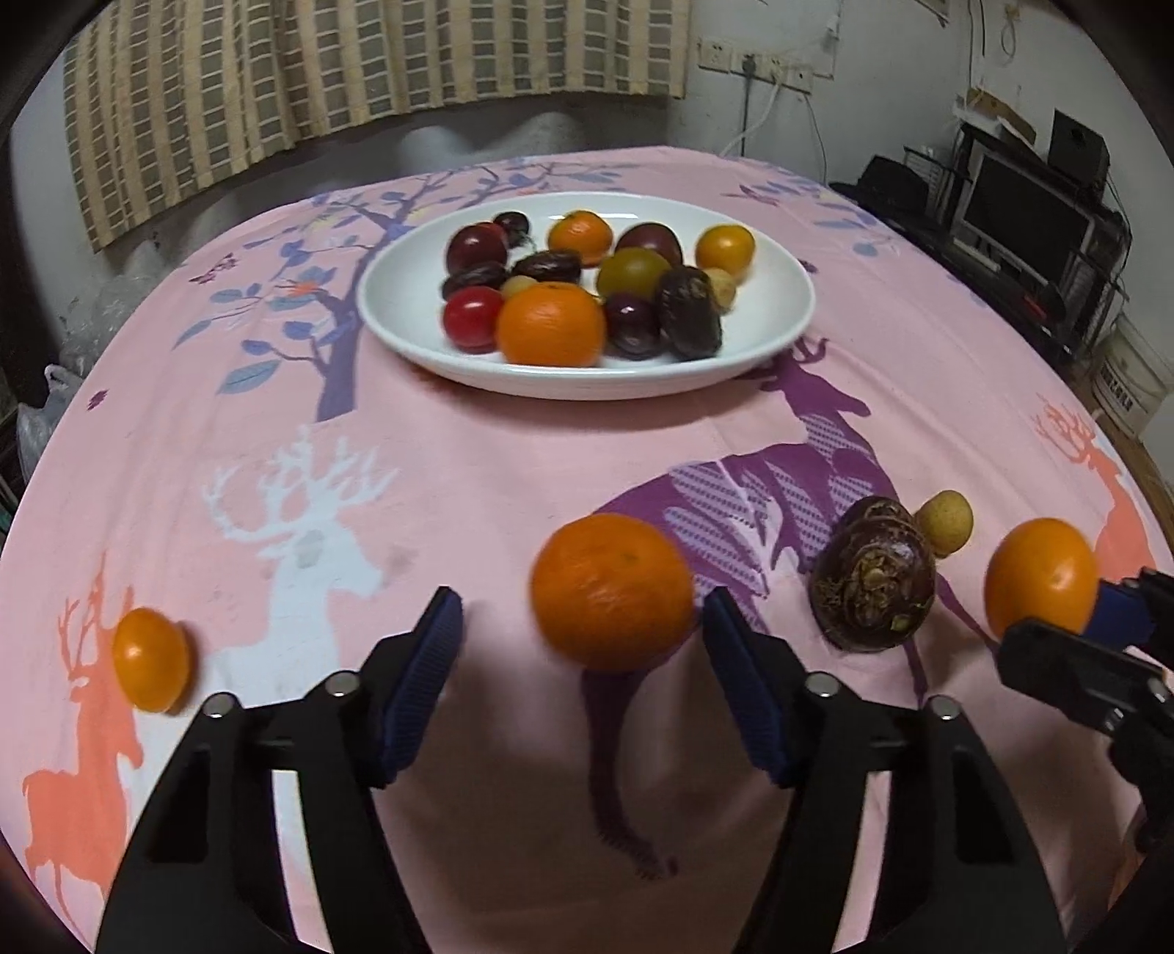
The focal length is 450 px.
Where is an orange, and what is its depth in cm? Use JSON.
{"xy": [609, 581], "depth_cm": 10.6}
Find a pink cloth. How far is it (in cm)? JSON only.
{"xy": [193, 485], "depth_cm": 16.0}
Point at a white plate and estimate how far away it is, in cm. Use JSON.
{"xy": [401, 306], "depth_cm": 22.5}
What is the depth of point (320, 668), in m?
0.12
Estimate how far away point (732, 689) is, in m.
0.09
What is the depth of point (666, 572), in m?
0.11
